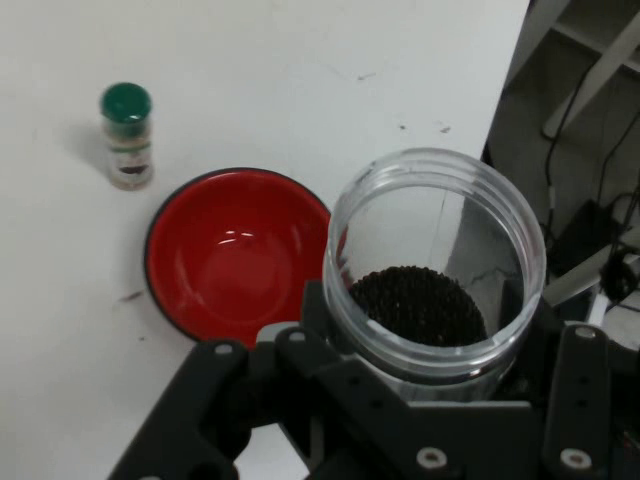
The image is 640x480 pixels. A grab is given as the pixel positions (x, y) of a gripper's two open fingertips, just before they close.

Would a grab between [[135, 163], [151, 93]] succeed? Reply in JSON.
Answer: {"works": true}

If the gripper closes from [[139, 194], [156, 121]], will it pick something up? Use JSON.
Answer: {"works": false, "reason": "finger_hits_object"}

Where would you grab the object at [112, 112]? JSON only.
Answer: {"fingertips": [[87, 127], [167, 123]]}

